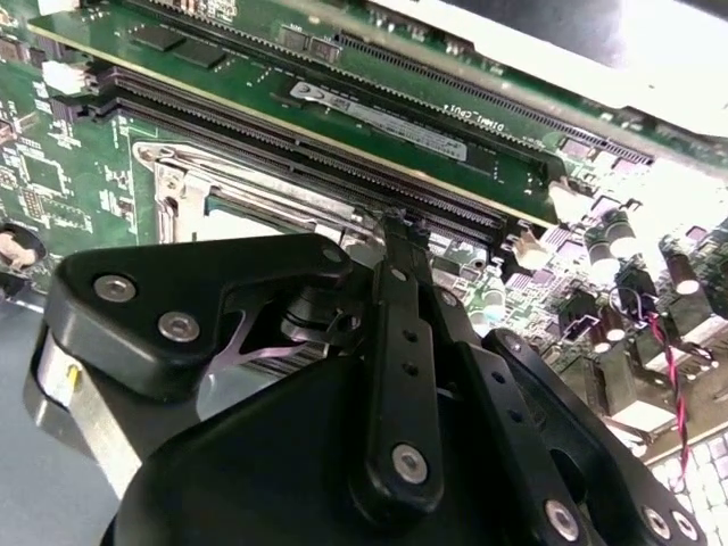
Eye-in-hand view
the point at (x=275, y=400) distance from viewpoint - 7 centimetres
lens-to-point at (x=631, y=364) distance - 16 centimetres
closer one (the point at (x=57, y=34), the point at (x=266, y=181)) - The point at (x=57, y=34)
